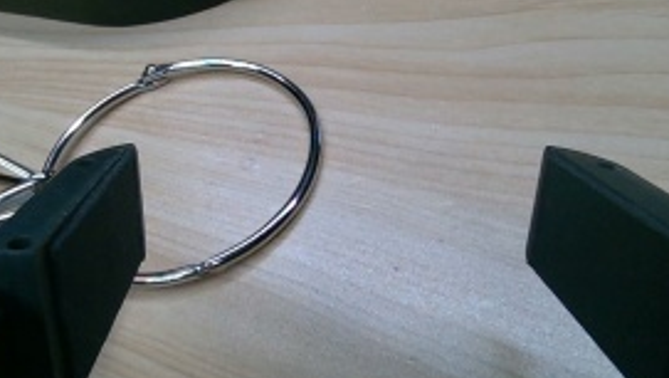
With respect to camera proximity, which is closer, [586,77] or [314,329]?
[314,329]

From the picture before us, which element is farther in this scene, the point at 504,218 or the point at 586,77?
the point at 586,77

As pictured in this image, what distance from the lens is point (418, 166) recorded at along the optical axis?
0.504 ft

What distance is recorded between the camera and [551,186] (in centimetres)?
9.3

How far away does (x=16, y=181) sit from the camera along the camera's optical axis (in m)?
0.165

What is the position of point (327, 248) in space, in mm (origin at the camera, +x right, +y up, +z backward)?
(-2, -15, -142)

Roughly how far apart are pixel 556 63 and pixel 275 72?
8.9 cm

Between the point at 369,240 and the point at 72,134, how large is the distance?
0.354 feet

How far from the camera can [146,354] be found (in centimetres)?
13.1

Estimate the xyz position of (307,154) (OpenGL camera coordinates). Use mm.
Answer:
(-8, 10, -160)

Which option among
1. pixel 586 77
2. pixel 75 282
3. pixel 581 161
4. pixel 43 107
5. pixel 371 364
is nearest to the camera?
pixel 75 282

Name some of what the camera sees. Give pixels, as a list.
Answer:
- silver key ring [188,171]

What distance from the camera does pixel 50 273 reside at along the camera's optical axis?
0.064 meters

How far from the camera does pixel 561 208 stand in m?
0.091

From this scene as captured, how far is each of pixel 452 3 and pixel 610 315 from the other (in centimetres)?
13.9

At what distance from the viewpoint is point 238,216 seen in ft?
0.494

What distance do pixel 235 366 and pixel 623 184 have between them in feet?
0.295

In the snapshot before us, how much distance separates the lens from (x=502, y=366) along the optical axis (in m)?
0.121
